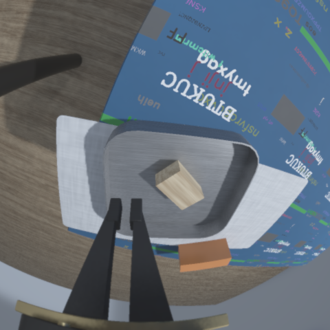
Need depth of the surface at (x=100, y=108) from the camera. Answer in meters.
1.038 meters
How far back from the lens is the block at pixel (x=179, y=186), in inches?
11.1 inches
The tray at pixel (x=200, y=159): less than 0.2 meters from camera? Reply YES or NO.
NO
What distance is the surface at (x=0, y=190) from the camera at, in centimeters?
135.8 centimeters
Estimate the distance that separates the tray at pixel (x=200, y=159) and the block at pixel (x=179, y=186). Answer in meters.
0.055 meters
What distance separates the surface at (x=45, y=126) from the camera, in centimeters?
105.3 centimeters
